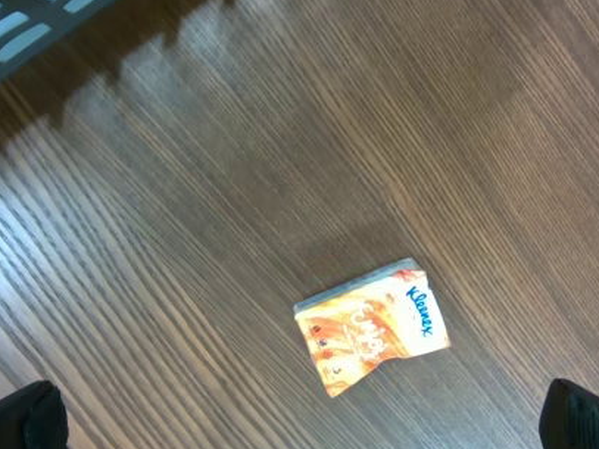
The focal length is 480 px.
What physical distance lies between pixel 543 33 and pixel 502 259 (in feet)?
0.42

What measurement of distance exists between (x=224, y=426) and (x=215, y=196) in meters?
0.14

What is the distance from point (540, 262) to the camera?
283 mm

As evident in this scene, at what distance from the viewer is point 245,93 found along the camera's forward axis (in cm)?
25.8

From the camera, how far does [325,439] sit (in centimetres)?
28.7

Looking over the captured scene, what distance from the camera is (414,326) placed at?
0.816 ft

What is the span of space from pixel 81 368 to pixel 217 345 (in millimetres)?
78

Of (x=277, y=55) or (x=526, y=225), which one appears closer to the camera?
(x=277, y=55)

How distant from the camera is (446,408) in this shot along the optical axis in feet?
0.95

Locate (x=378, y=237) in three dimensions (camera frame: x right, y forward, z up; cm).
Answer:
(4.6, 27.3, -0.8)

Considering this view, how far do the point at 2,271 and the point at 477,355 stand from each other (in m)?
0.28

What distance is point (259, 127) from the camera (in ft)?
0.86

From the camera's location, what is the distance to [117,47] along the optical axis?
0.25 m

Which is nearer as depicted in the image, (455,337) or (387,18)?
(387,18)

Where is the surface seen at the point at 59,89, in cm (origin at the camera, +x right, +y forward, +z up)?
(-12.5, 25.1, 7.1)

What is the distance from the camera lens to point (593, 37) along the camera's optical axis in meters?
0.27

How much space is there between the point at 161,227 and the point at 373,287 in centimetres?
12.0

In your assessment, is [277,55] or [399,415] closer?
[277,55]

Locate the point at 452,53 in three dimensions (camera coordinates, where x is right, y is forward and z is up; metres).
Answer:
(0.084, 0.264, 0.094)

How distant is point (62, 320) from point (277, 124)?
0.16 metres

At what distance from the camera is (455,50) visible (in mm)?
264
